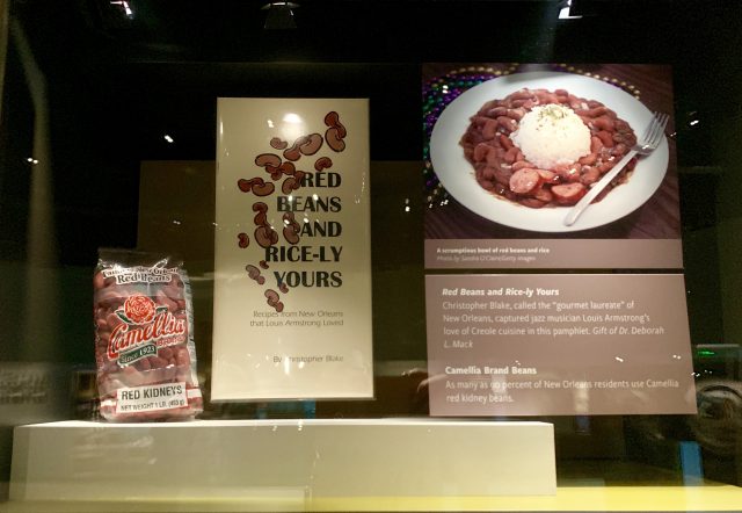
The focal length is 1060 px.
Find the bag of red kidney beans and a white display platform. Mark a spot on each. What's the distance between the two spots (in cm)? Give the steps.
Bag of red kidney beans: pixel (144, 338), depth ≈ 113.4 cm
White display platform: pixel (279, 461), depth ≈ 108.7 cm
Difference across the image ≈ 19.3 cm
Depth difference = 113.4 - 108.7 = 4.7 cm
Total distance = √(difference across the image² + depth difference²) = √(19.3² + 4.7²) = 19.9 cm
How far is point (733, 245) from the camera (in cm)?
118.7
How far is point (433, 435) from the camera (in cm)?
109.1
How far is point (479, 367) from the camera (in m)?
1.131
